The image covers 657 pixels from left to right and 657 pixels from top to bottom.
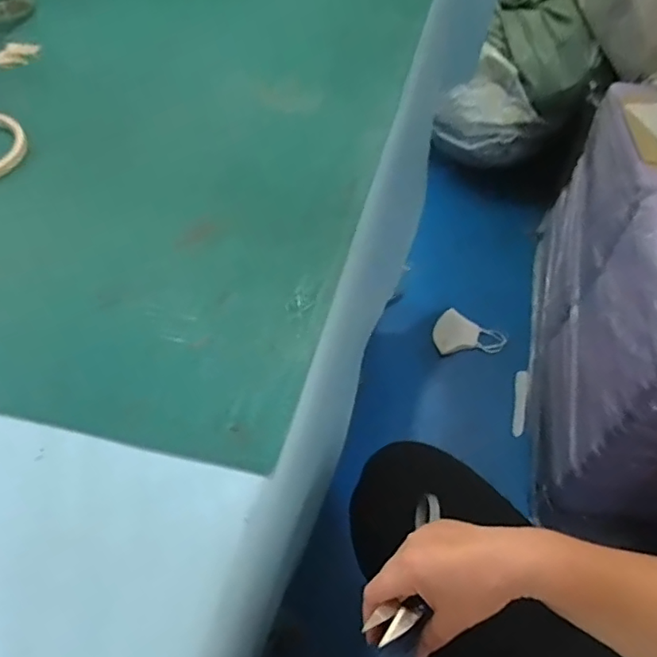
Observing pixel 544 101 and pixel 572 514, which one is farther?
pixel 544 101

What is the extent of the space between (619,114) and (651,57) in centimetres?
21.3

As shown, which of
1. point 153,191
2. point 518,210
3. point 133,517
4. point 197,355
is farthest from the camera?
point 518,210

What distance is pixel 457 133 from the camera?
1.48 metres

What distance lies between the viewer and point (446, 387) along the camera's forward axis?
133.0 cm

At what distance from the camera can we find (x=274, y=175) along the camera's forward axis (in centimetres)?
62.7

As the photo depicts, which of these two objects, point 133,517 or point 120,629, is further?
point 133,517

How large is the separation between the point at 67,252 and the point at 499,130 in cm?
115.5

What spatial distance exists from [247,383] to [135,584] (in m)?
0.17

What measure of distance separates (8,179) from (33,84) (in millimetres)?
140

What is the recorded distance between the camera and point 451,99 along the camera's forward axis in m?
1.43

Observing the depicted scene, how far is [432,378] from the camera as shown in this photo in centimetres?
133.6

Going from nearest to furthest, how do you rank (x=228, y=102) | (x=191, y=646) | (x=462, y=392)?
1. (x=191, y=646)
2. (x=228, y=102)
3. (x=462, y=392)

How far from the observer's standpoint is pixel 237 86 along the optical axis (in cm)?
71.1

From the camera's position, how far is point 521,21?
1291 mm

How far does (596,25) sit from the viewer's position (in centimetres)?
122.6

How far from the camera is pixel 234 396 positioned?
474 mm

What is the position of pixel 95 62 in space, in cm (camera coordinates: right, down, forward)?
(-26.0, -29.3, 72.8)

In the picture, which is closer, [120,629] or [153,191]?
[120,629]

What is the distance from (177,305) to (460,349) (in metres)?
0.96

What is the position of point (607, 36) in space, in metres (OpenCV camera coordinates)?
(0.563, -0.574, 1.219)

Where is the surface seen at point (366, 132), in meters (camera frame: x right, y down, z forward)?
(0.042, -0.197, 0.635)

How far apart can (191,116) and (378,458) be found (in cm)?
44.8
